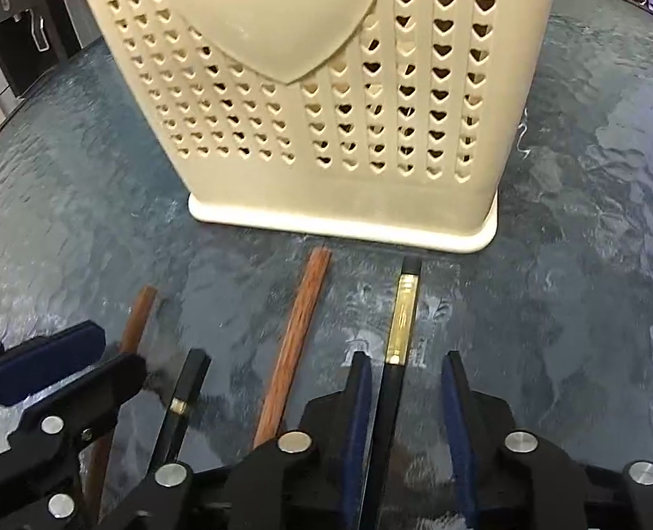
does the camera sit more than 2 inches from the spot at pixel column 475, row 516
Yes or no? Yes
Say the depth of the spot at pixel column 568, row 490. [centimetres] Depth: 5.7 centimetres.
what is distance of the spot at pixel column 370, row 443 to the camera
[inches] Depth: 4.7 inches.
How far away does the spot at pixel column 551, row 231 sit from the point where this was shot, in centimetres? About 15.1 centimetres from the camera.
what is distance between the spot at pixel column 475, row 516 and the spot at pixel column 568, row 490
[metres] Estimated: 0.018 metres.
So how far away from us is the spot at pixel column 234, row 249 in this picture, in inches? I'd say 6.7 inches.
